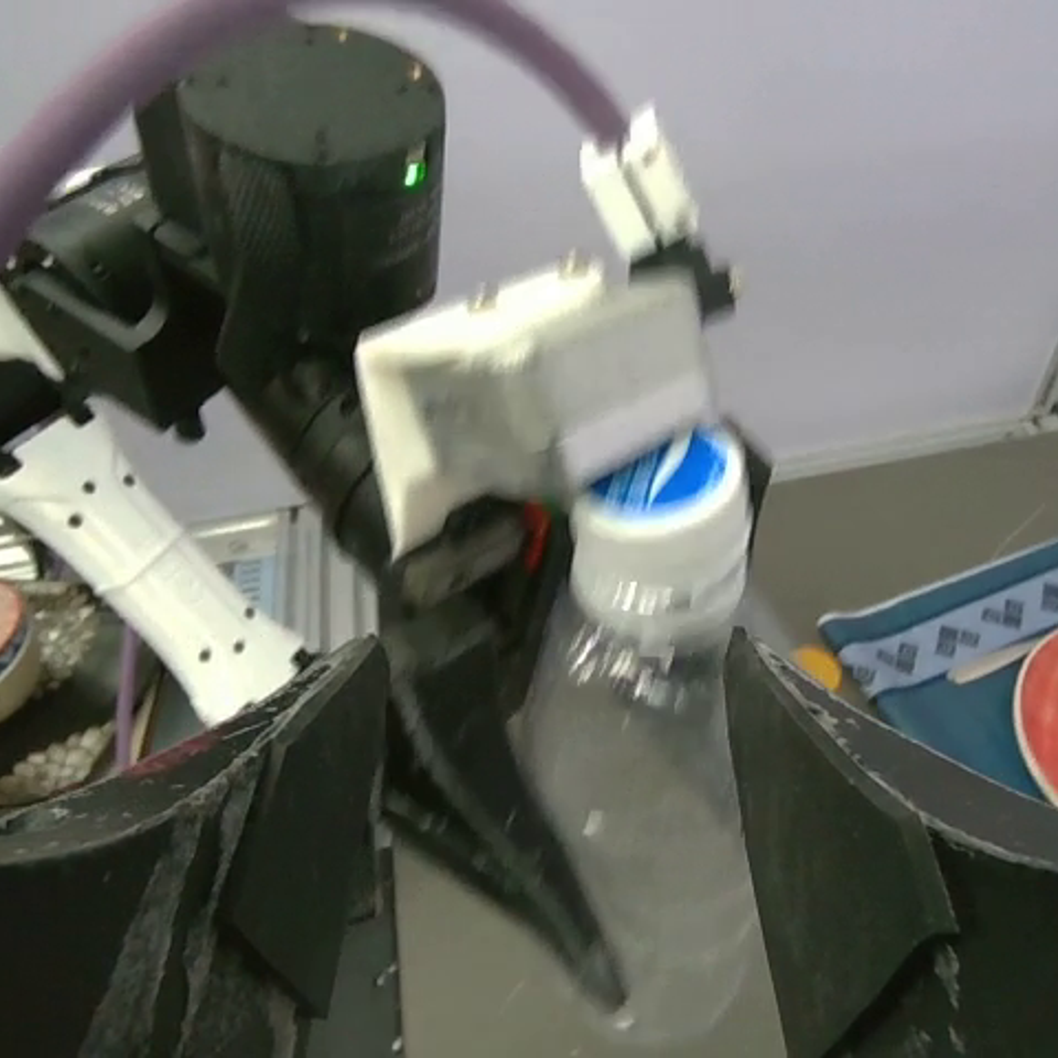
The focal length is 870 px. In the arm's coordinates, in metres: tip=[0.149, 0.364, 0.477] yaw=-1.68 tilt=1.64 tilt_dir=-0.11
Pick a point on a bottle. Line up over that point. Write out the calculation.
Bottle: at (624, 737)
Spot straight below the gripper: (565, 787)
Offset right in the picture ≈ 0.013 m
Offset up in the picture ≈ 0.000 m
Picture right, in the arm's axes = (cos(yaw), sin(yaw)) = (cos(-1.68), sin(-1.68)) = (-0.109, -0.994)
Picture up, in the arm's axes = (-sin(yaw), cos(yaw)) = (0.994, -0.109)
Move = offset right × picture right + offset up × picture up = 0.013 × (-0.109, -0.994) + 0.000 × (0.994, -0.109) = (-0.001, -0.013) m
New position = tip + move = (0.149, 0.364) + (-0.001, -0.013) = (0.148, 0.351) m
Length of the move = √((-0.001)² + (-0.013)²) = 0.013 m
Lined up before moving (within 0.02 m)? 0.013 < 0.02, so yes
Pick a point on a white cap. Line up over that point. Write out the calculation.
White cap: at (662, 523)
Spot straight below the gripper: (565, 787)
Offset right in the picture ≈ 0.017 m
Offset up in the picture ≈ 0.006 m
Picture right, in the arm's axes = (cos(yaw), sin(yaw)) = (cos(-1.68), sin(-1.68)) = (-0.109, -0.994)
Picture up, in the arm's axes = (-sin(yaw), cos(yaw)) = (0.994, -0.109)
Move = offset right × picture right + offset up × picture up = 0.017 × (-0.109, -0.994) + 0.006 × (0.994, -0.109) = (0.004, -0.018) m
New position = tip + move = (0.149, 0.364) + (0.004, -0.018) = (0.153, 0.346) m
Length of the move = √(0.004² + (-0.018)²) = 0.018 m
Lined up before moving (within 0.02 m)? 0.018 < 0.02, so yes
